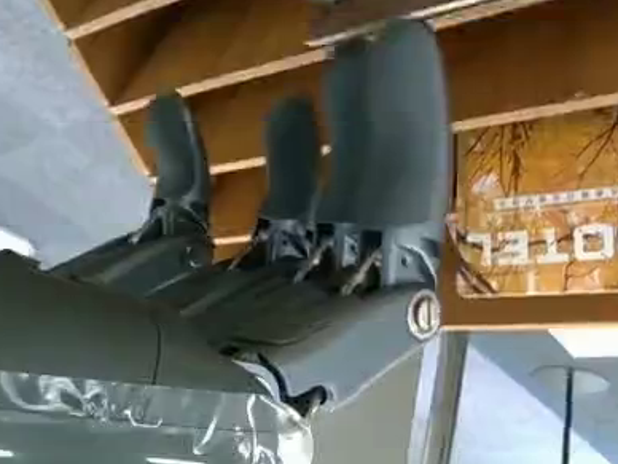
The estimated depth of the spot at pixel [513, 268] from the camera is 0.165 m.
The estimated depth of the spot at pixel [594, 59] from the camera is 0.149 m.
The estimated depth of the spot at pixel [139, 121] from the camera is 0.222 m.
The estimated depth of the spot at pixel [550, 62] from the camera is 0.156 m.
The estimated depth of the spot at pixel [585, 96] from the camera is 0.145 m.
